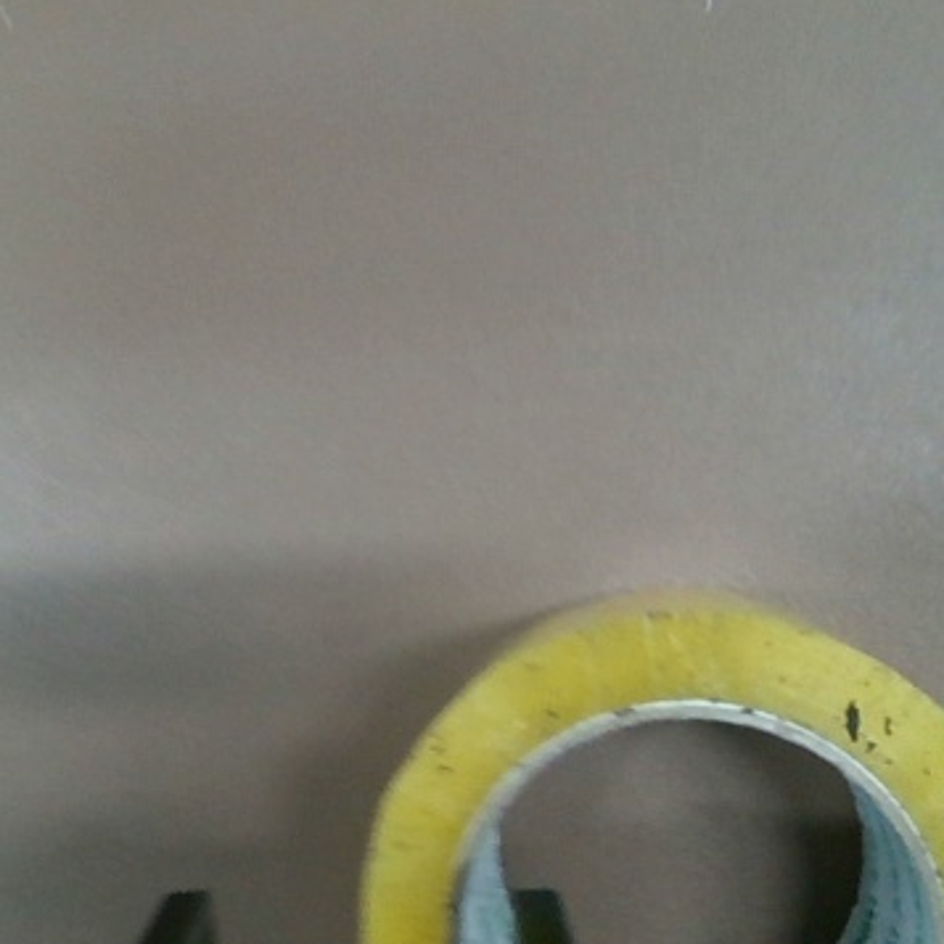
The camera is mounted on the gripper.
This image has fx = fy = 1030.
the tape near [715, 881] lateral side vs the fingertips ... right
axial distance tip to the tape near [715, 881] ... 3.8 cm
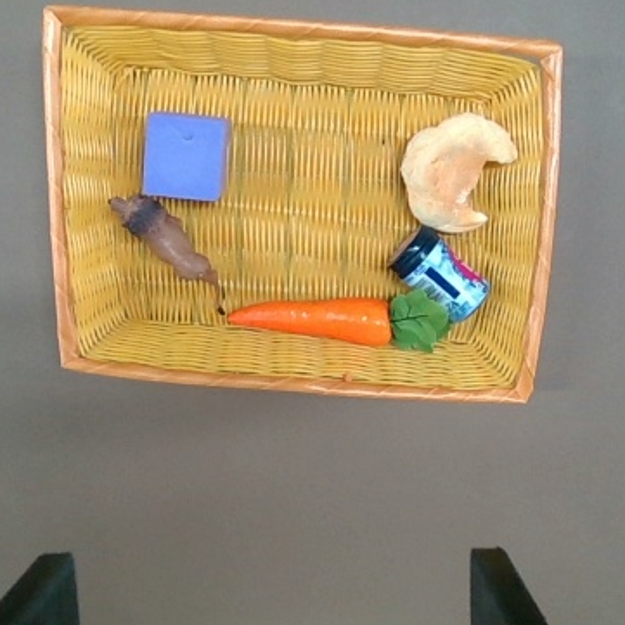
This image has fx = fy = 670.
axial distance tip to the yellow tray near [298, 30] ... 36.2 cm
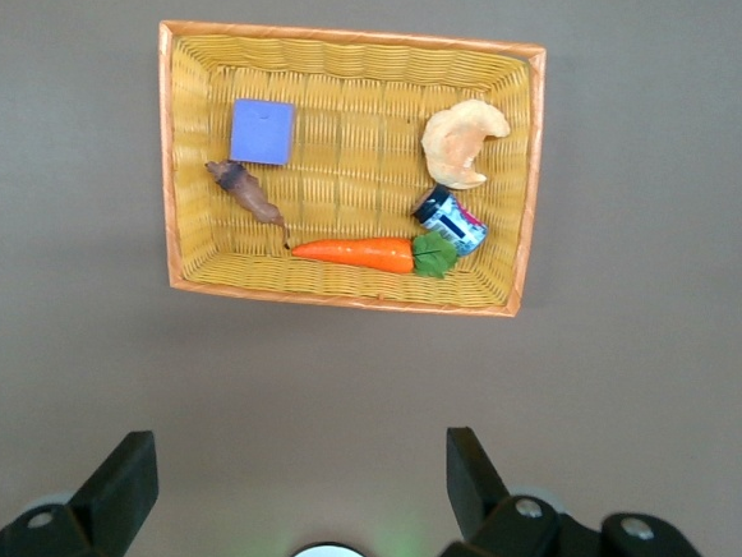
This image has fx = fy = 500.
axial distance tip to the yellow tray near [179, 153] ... 38.5 cm
